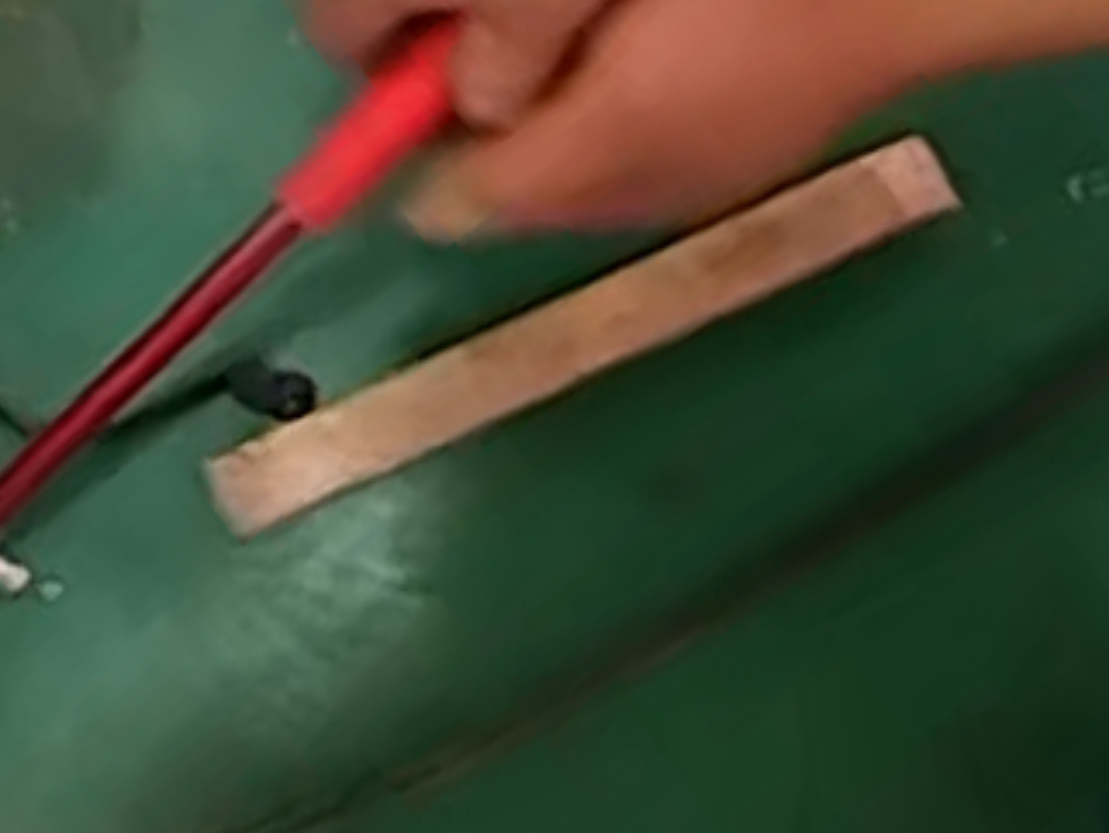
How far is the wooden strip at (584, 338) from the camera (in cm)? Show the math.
Opposite edges: (216, 508), (942, 163)
Physical size: about 28.8 cm
Size in the image = sqrt((942 - 216)^2 + (508 - 163)^2) = 804 px
Focal length: about 2030 px
Depth = focal length * physical size / size in the image = 2030 * 28.8 / 804 = 72.7 cm
